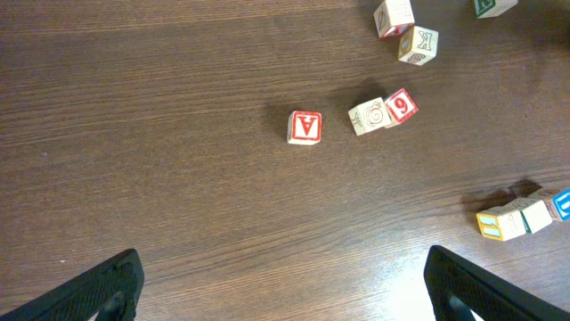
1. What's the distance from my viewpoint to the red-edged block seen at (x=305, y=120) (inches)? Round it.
12
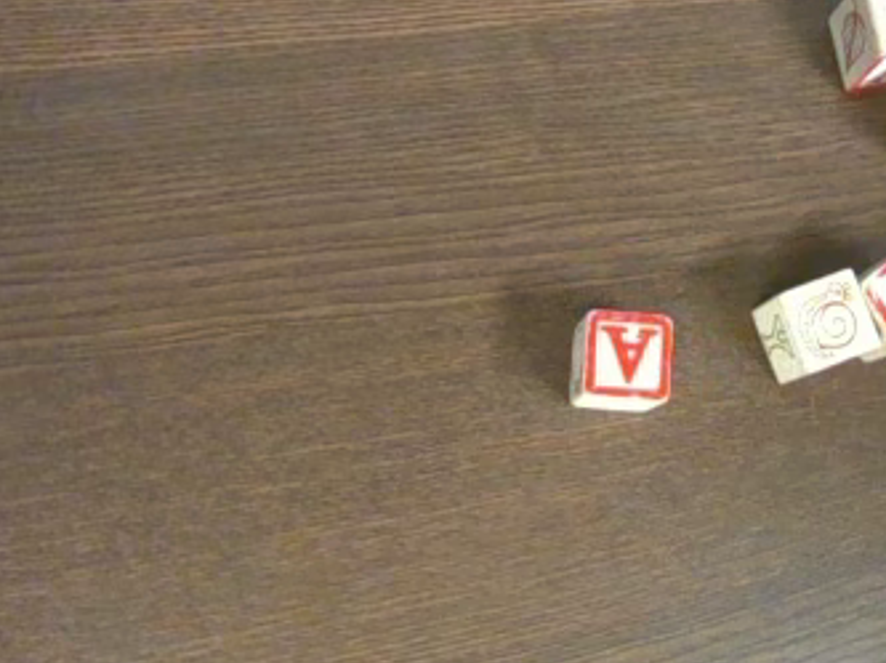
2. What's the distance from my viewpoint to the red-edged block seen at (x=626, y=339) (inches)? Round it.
12
